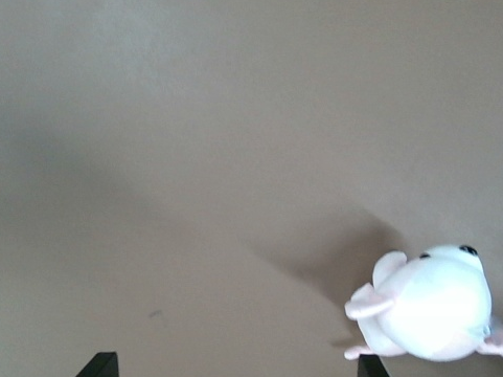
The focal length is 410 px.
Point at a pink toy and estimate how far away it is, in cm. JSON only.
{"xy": [426, 308], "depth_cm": 35.1}
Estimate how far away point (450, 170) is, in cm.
49.4
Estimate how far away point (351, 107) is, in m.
0.493
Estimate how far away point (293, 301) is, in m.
0.518
